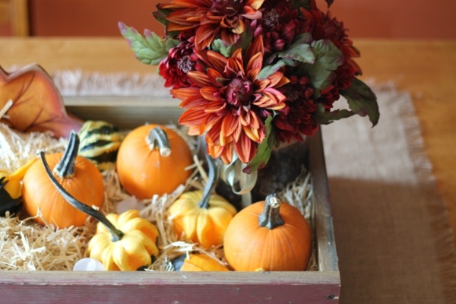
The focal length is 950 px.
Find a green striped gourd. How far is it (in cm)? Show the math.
Location: (99, 143)
Opposite edges: (91, 120), (108, 169)
Size in pixels = sqrt((108 - 91)**2 + (169 - 120)**2) = 52 px
True size ~ 5.9 cm
Distance from the camera = focal length * true size / size in pixels = 950 * 5.9 / 52 = 107.8 cm
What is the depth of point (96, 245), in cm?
97.8
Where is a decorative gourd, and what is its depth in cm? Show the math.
Location: (115, 234)
Opposite edges: (39, 152), (150, 263)
Size in pixels = sqrt((150 - 39)**2 + (263 - 152)**2) = 157 px
True size ~ 16.0 cm
Distance from the camera = focal length * true size / size in pixels = 950 * 16.0 / 157 = 96.8 cm
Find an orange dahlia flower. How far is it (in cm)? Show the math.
Location: (232, 101)
Opposite edges: (212, 156), (258, 37)
Size in pixels = sqrt((258 - 212)**2 + (156 - 37)**2) = 128 px
True size ~ 12.4 cm
Distance from the camera = focal length * true size / size in pixels = 950 * 12.4 / 128 = 92.0 cm
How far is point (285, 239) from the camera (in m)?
0.961
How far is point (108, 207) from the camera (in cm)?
106.2
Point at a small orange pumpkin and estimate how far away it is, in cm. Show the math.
Location: (70, 181)
Opposite edges: (31, 215), (90, 161)
Size in pixels = sqrt((90 - 31)**2 + (215 - 161)**2) = 80 px
True size ~ 8.4 cm
Distance from the camera = focal length * true size / size in pixels = 950 * 8.4 / 80 = 99.8 cm
